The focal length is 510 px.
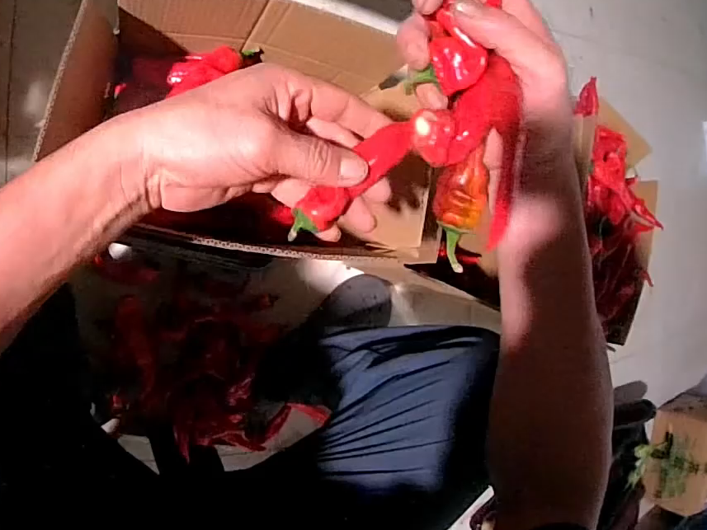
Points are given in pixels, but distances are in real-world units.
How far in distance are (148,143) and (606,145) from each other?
2.334 feet

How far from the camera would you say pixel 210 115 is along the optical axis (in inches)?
9.13

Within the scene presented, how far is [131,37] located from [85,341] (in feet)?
1.432

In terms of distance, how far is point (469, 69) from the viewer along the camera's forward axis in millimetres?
255

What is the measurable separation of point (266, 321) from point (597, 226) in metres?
0.522

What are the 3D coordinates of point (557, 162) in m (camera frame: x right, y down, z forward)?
(0.122, -0.054, 0.274)

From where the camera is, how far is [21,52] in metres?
0.607

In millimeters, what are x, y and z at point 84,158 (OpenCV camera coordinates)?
(-133, -53, 224)

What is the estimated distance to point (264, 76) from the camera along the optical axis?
25.1 cm

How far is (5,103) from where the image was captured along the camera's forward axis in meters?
0.597

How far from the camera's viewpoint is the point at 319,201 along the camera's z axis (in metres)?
0.278

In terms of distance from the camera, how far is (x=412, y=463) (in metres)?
0.381

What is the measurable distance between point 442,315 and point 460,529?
509 mm

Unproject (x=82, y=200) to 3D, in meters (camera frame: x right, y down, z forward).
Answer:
(-0.137, -0.032, 0.230)

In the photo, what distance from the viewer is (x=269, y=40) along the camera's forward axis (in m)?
0.465

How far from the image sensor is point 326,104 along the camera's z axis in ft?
0.906
